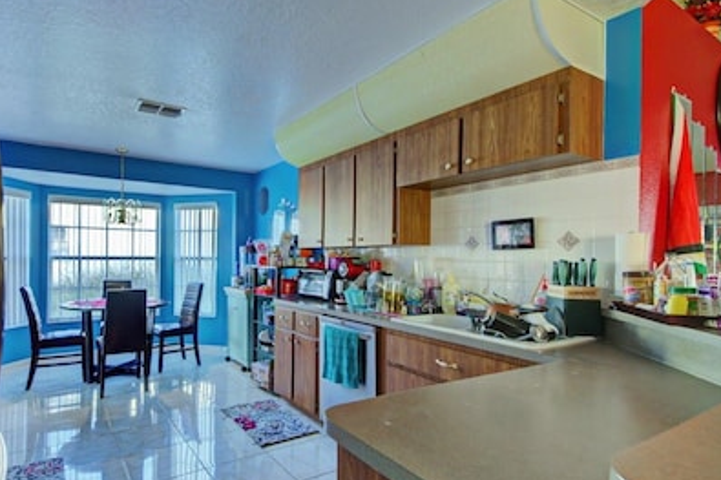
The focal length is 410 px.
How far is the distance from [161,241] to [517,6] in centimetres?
548

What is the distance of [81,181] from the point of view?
4840 millimetres

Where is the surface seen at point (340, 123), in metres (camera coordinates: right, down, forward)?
(-0.20, -0.90, 3.18)

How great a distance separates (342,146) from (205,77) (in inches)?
48.6

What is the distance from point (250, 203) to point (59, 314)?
2.99 metres

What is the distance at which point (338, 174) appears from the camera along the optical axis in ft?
11.7

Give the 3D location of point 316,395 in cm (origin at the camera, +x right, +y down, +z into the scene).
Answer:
(-38, 120, 321)

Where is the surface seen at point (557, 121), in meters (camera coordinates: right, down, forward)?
(0.90, -0.57, 2.17)

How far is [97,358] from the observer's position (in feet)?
12.6

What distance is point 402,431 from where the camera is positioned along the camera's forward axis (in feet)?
3.00

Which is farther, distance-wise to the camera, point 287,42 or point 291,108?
point 291,108

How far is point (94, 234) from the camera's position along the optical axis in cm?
528

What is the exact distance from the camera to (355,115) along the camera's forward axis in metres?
3.04

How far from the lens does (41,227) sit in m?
4.79

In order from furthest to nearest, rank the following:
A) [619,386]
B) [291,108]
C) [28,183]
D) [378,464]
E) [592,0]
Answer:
[28,183], [291,108], [592,0], [619,386], [378,464]

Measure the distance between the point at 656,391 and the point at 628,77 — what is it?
155 centimetres

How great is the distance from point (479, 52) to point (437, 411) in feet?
6.07

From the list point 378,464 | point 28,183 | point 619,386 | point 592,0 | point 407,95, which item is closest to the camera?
point 378,464

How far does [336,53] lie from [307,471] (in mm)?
2525

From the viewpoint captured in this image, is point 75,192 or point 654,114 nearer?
point 654,114

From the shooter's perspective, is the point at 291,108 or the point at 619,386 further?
the point at 291,108

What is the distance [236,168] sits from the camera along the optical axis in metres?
5.41

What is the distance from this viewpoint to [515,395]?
1215 mm
